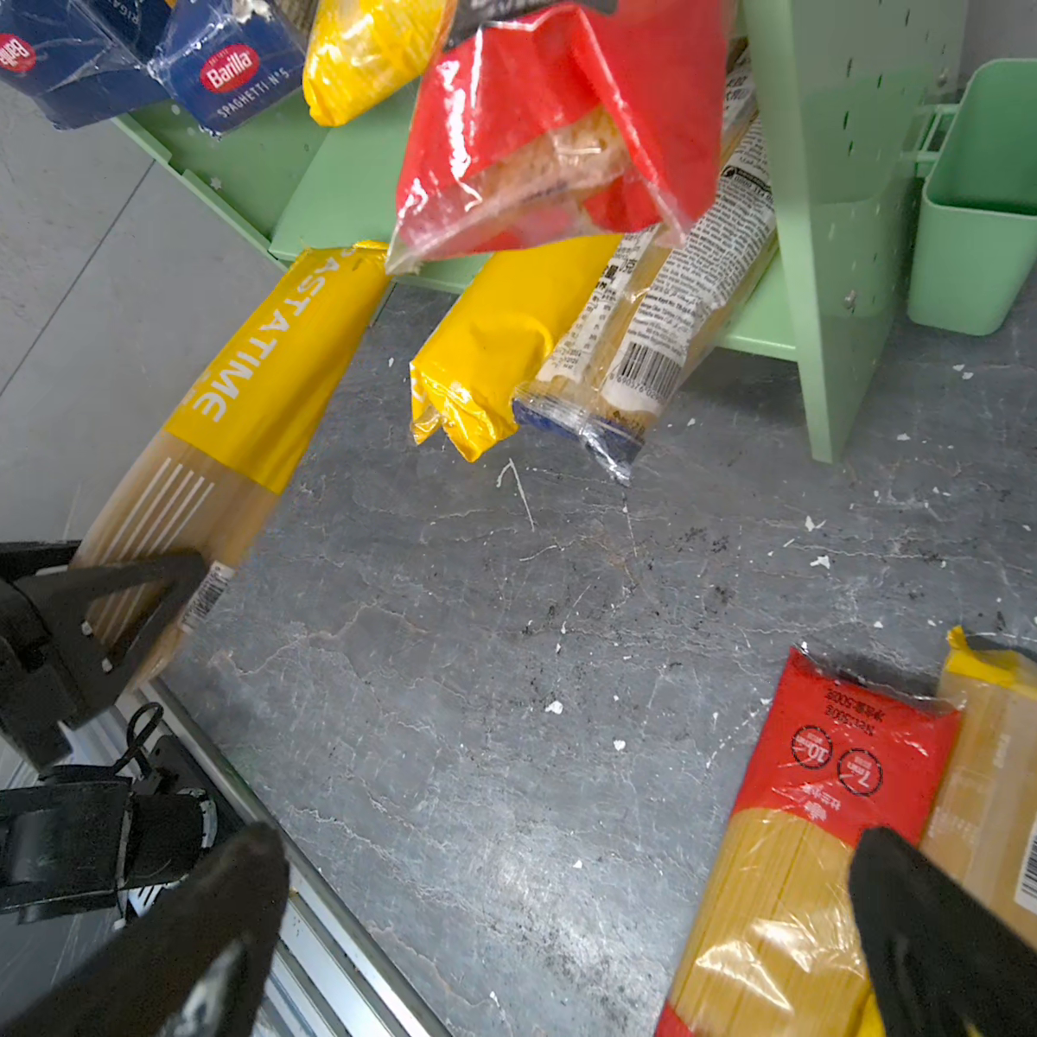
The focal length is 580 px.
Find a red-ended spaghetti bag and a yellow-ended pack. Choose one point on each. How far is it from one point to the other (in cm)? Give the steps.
Red-ended spaghetti bag: at (569, 102), depth ≈ 12.2 cm
Yellow-ended pack: at (488, 347), depth ≈ 31.0 cm
Offset in the image plane ≈ 4.6 cm
Depth offset = 31.0 - 12.2 = 18.8 cm
Distance = sqrt(offset in the image plane^2 + depth offset^2) = sqrt(4.6^2 + 18.8^2) = 19.4 cm
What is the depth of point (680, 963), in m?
0.309
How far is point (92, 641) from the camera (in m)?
0.266
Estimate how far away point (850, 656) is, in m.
0.339
